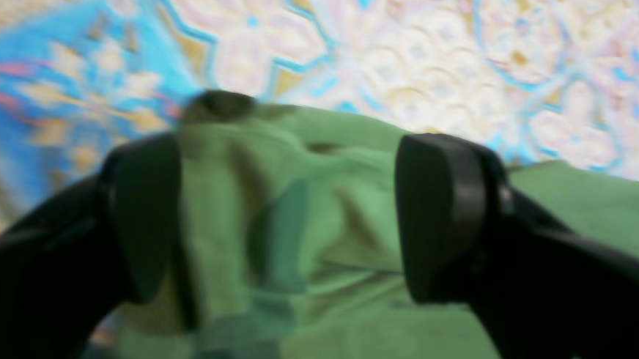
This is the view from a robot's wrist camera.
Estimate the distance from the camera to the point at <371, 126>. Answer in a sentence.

I'd say 207 mm.

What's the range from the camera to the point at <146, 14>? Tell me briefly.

190 mm from the camera.

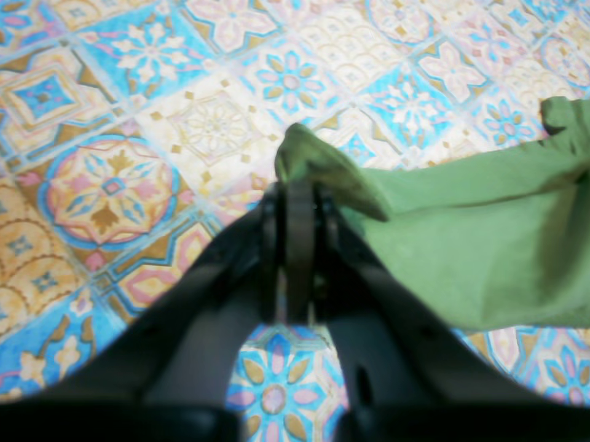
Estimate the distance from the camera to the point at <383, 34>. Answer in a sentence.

I'd say 376 mm.

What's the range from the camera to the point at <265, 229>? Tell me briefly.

94 mm from the camera.

